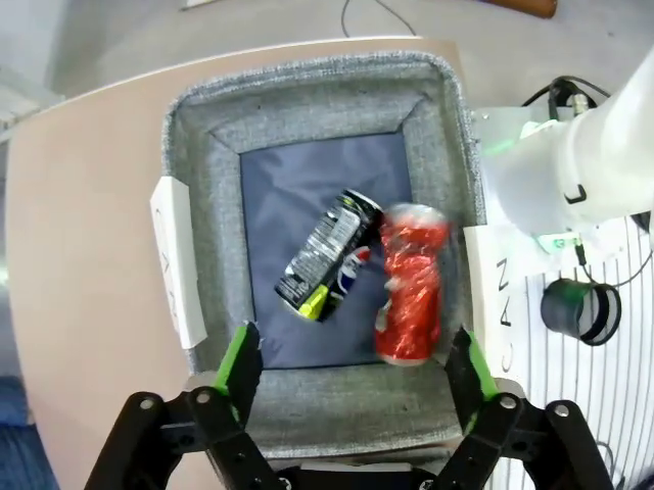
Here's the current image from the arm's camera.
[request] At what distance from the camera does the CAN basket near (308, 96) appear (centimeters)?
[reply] Approximately 29.4 centimeters.
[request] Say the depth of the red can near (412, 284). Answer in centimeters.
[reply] Roughly 28.4 centimeters.
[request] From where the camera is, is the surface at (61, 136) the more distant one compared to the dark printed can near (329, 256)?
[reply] yes
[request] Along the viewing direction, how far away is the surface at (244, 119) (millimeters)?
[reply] Estimated at 321 millimeters.
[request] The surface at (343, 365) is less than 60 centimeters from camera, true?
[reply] yes
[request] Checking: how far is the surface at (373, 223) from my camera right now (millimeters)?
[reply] About 302 millimeters.
